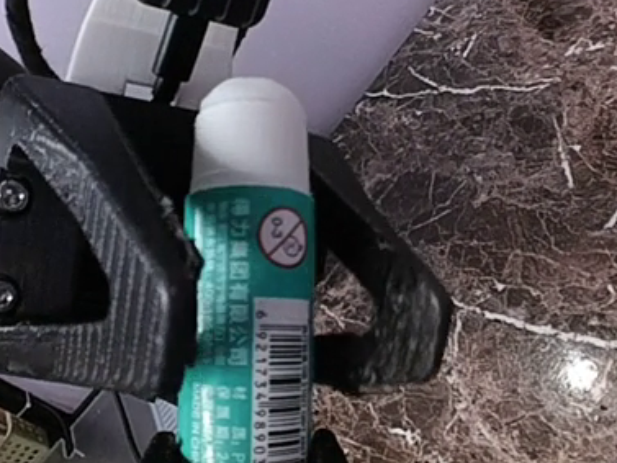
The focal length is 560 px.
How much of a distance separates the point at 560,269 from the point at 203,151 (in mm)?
375

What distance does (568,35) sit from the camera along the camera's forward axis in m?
0.520

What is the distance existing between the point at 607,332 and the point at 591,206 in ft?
0.357

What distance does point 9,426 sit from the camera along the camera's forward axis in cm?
70.2

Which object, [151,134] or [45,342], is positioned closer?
[45,342]

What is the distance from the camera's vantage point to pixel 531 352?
1.256 ft

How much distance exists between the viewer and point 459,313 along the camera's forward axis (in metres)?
0.448

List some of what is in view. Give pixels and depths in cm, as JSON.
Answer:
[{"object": "glue stick", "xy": [247, 316], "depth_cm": 8.7}]

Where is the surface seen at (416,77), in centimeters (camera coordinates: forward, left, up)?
(67.3, -13.7, 18.8)

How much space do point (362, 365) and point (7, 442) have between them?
78.4 cm

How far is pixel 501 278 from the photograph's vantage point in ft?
1.433

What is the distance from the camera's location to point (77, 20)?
22.98 inches

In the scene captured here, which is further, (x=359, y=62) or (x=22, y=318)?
(x=359, y=62)

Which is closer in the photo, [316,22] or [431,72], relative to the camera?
[431,72]

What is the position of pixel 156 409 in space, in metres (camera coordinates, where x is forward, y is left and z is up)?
(0.638, 0.178, -0.218)

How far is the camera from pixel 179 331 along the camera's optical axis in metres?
0.064

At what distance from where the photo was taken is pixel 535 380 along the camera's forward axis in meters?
0.368

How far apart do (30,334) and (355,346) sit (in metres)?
0.060
